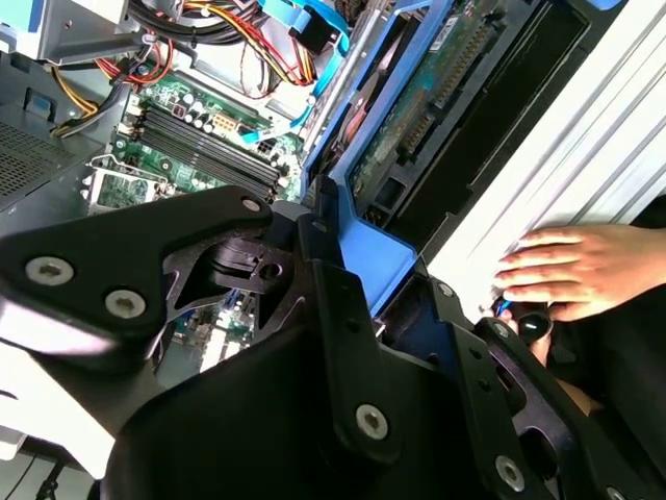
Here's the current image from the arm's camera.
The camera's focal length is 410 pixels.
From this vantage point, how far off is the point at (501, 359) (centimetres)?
11.3 centimetres
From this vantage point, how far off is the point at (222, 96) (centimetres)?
37.0 centimetres
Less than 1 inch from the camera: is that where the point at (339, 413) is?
no
